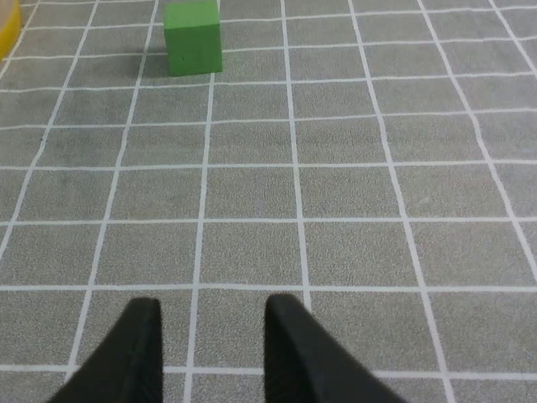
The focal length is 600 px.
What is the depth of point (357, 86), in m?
0.363
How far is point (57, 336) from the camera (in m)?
0.255
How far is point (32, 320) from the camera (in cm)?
26.2
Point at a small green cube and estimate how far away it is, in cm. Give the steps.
Position in the image: (192, 19)
Opposite edges: (189, 1), (196, 73)
Apparent size = √((196 - 189)² + (73 - 1)²) = 72 px
Real size ≈ 4.6 cm
Depth = focal length × real size / apparent size = 600 × 4.6 / 72 = 38.3 cm
